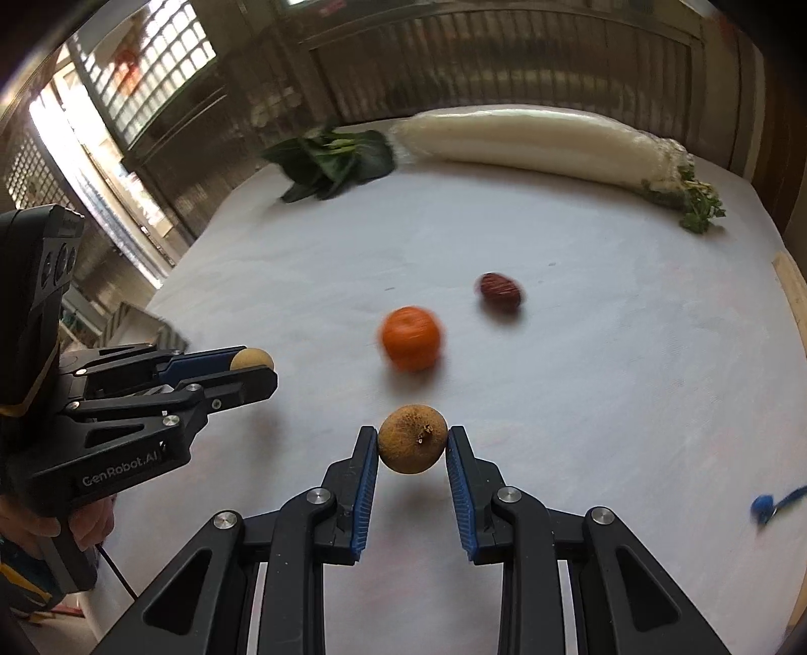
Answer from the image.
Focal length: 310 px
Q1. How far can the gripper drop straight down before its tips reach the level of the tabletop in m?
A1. 0.019

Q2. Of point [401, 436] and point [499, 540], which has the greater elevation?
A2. point [499, 540]

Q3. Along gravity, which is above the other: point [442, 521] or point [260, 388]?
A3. point [260, 388]

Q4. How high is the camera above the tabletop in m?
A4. 0.144

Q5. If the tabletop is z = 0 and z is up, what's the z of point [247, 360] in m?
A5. 0.039

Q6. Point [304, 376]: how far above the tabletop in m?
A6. 0.000

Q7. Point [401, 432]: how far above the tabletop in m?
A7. 0.040

